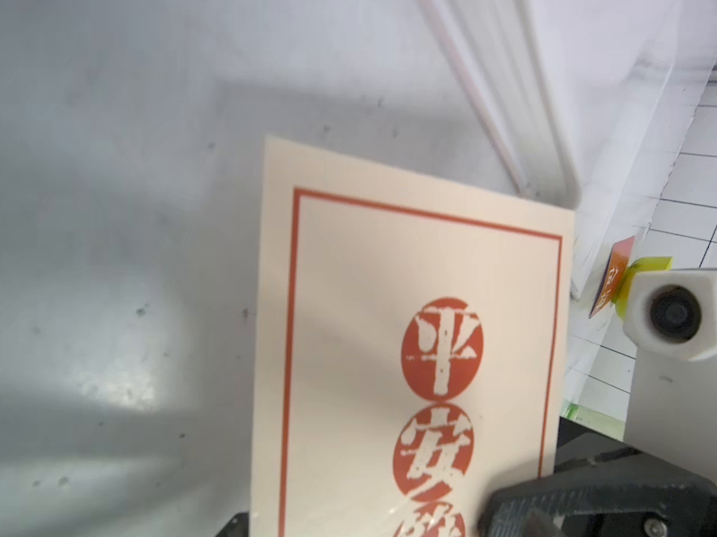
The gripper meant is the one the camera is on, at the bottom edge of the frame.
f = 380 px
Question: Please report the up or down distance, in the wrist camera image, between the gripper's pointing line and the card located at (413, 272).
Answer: Estimate: 0.054 m up.

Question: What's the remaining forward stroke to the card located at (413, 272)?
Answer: 0.027 m or so.

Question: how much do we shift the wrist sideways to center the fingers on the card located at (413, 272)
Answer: For the card located at (413, 272): 0.010 m right.

